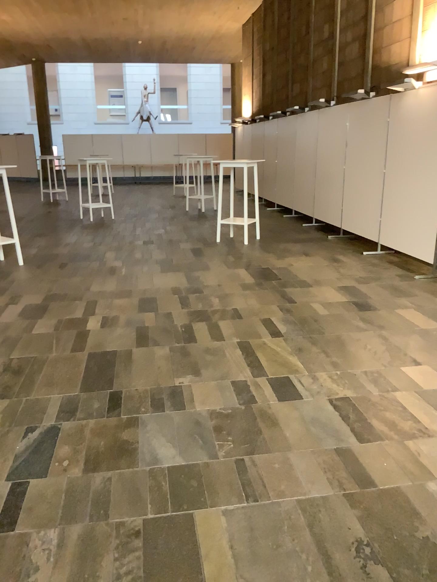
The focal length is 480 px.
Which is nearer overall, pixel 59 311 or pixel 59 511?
pixel 59 511

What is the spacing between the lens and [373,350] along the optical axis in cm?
338

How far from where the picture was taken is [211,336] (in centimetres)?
364

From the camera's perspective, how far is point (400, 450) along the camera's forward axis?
2.25 m

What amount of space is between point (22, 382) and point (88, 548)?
150cm

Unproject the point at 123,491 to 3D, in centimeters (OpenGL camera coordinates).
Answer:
(-39, -86, -202)

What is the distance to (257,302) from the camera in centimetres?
440

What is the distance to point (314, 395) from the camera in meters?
2.77

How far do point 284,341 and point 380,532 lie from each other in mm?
1835

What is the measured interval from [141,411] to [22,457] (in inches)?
24.9

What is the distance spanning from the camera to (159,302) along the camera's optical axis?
4414mm

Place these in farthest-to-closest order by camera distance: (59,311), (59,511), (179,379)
(59,311) → (179,379) → (59,511)

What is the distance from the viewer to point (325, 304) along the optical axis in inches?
170

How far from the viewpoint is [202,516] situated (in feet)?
6.13

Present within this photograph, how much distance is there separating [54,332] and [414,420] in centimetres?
264

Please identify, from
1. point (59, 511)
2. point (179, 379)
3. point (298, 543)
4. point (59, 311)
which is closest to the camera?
point (298, 543)

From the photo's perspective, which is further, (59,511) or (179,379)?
(179,379)

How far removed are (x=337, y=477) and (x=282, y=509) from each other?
32 cm

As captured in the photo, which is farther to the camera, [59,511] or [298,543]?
[59,511]

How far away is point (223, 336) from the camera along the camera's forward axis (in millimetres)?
3635

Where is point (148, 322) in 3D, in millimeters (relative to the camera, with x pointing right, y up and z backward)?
(-563, -310, -3918)

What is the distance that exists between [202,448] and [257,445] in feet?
0.86

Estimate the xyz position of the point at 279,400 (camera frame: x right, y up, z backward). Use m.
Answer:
(0.35, -0.65, -2.72)
